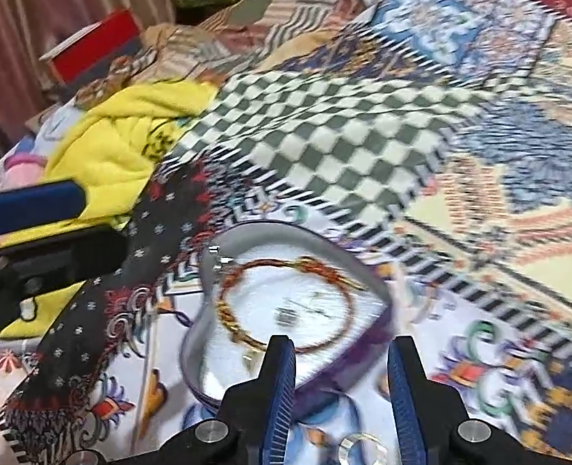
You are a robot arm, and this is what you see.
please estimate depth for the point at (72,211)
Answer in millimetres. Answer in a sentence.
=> The depth is 177 mm.
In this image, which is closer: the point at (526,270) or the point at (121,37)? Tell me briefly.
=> The point at (526,270), I think.
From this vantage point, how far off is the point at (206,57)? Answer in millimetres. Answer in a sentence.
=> I'd estimate 820 mm.
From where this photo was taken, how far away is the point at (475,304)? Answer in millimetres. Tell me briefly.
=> Depth: 199 mm.
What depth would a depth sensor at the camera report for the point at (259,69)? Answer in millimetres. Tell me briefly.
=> 544 mm or so.
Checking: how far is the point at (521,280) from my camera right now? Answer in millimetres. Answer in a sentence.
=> It's roughly 188 mm from the lens.
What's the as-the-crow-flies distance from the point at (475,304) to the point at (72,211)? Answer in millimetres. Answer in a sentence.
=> They're about 198 mm apart.
